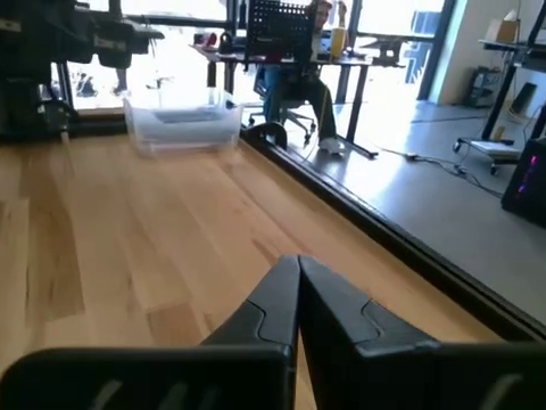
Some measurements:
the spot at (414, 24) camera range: 4.762 meters
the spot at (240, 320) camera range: 0.067 meters
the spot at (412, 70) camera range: 5.058 meters
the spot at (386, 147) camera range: 3.515 meters
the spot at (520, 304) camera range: 1.729 meters
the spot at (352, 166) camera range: 3.040 meters
